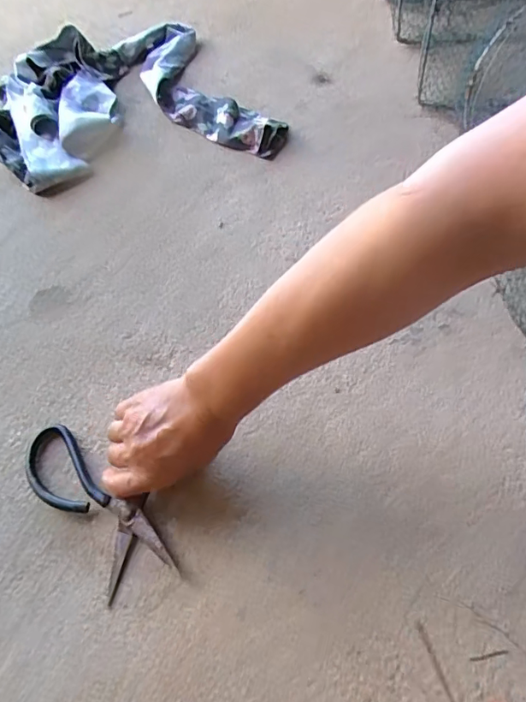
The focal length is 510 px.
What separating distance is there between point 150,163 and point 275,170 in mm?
168

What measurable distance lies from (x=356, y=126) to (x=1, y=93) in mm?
530

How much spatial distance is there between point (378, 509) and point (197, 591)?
161 millimetres

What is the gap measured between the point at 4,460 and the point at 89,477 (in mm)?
89

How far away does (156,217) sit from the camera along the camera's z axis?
62.1cm

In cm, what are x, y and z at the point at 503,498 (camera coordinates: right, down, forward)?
(20.0, 12.2, 43.3)

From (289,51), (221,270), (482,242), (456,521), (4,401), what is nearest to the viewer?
(482,242)

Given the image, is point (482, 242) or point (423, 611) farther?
point (423, 611)

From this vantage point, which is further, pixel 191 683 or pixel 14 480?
pixel 14 480

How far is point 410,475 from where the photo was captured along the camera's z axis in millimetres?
445

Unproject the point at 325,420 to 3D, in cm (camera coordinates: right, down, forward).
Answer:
(5.8, 6.4, 47.5)

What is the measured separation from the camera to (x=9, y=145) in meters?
0.683

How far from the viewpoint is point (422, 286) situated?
9.91 inches

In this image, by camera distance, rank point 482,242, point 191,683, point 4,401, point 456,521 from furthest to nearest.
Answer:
point 4,401
point 456,521
point 191,683
point 482,242

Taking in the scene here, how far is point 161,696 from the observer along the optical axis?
1.223 ft

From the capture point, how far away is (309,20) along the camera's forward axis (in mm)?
830

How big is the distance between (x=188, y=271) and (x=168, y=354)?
0.110 meters

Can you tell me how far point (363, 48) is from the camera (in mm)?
791

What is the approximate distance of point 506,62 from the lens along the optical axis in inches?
20.27

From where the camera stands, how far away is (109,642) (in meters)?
0.392

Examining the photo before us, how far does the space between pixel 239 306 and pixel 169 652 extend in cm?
31.9

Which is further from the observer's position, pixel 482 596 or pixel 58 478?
pixel 58 478

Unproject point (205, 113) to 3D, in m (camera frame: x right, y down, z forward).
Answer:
(-0.082, -0.337, 0.709)
